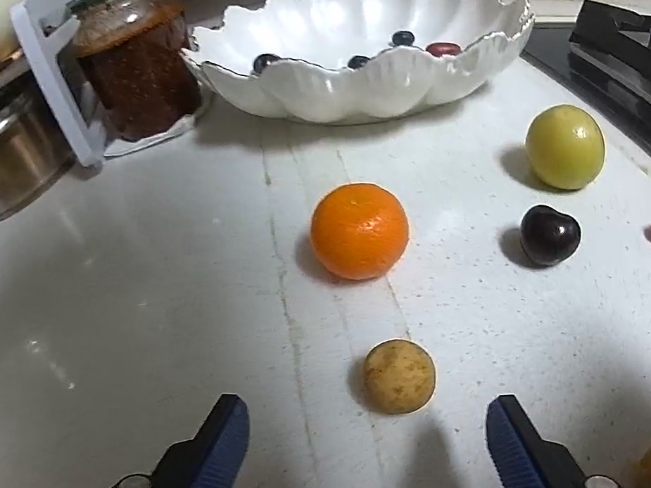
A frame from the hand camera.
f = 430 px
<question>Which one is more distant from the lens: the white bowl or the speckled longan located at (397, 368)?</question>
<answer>the white bowl</answer>
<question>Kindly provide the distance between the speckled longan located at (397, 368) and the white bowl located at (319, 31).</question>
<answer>about 15.3 inches</answer>
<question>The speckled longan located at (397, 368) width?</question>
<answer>about 1.0 inches</answer>
